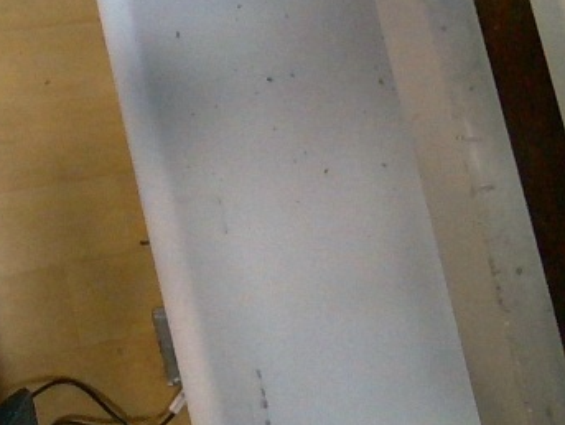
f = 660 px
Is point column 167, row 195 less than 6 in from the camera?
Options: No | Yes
No
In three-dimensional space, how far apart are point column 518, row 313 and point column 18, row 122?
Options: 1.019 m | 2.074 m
1.019 m
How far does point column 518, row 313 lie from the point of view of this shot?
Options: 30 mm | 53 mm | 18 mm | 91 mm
91 mm
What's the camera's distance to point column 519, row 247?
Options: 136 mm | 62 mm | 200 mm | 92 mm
92 mm
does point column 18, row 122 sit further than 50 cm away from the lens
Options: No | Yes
Yes
